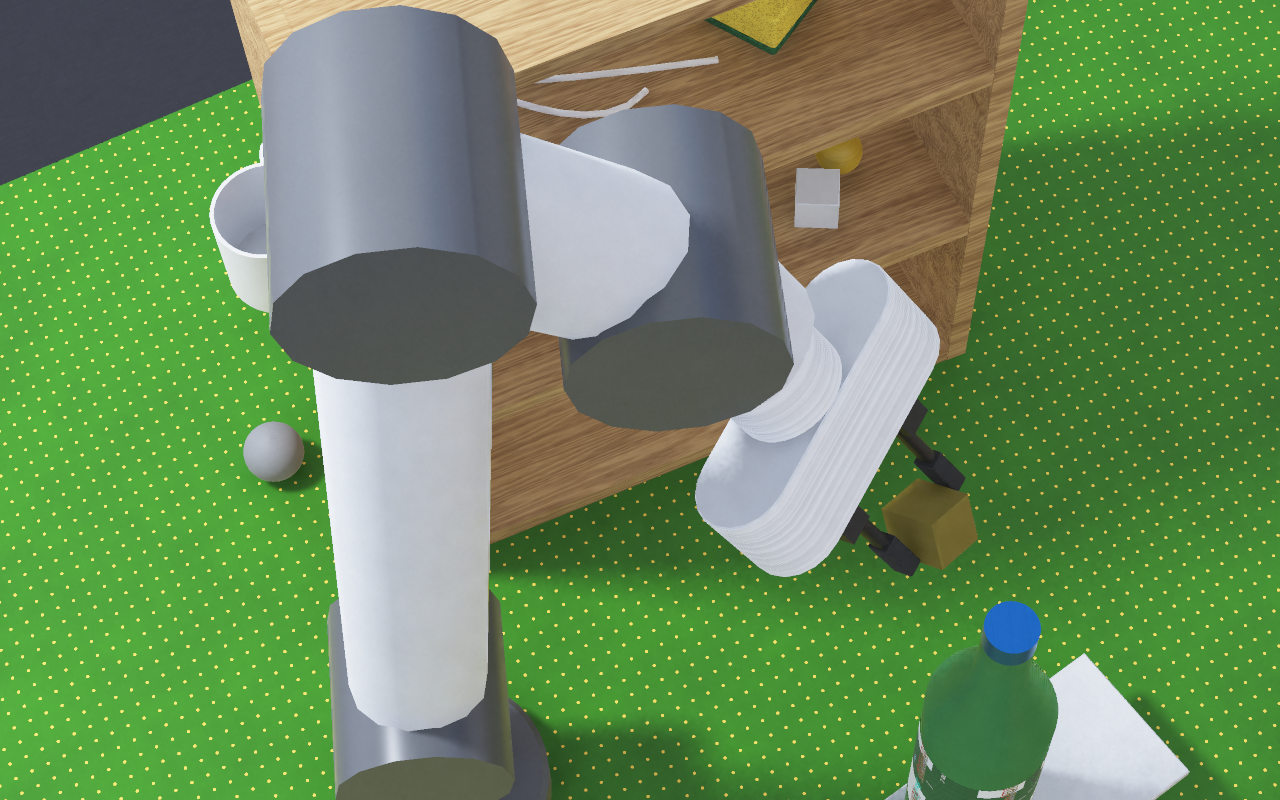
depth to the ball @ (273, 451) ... 5.7 feet
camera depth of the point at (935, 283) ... 5.7 feet
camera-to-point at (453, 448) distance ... 3.7 feet
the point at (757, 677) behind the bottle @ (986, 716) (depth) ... 1.0 feet
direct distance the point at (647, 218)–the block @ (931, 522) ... 1.0 feet
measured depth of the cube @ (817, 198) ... 5.3 feet
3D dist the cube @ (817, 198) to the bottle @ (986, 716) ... 1.3 feet
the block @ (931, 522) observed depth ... 4.3 feet
